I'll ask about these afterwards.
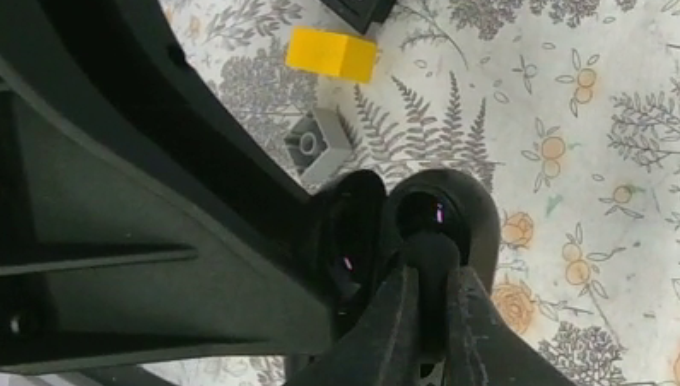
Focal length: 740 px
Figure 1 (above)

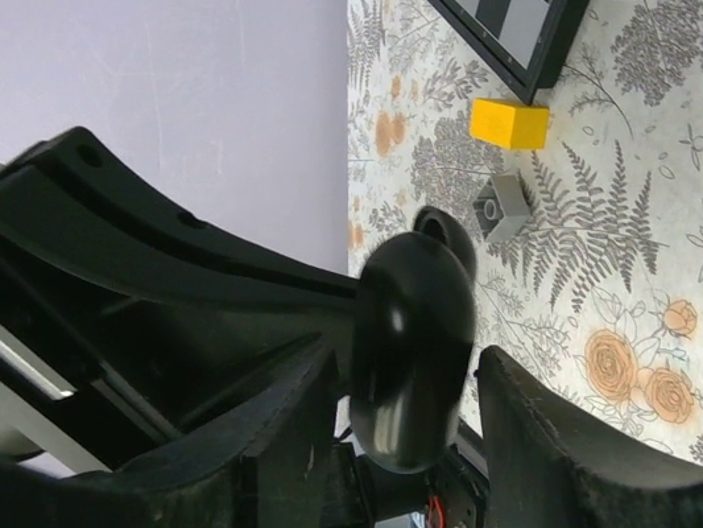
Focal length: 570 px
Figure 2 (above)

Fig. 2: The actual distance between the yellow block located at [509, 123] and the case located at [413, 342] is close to 247 mm.
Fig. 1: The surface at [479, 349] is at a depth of 97 mm.
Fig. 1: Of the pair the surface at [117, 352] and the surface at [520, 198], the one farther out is the surface at [520, 198].
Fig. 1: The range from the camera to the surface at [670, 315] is 300 mm.
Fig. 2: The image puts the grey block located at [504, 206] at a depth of 349 mm.
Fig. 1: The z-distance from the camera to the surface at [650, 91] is 314 mm.
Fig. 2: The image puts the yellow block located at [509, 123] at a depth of 332 mm.
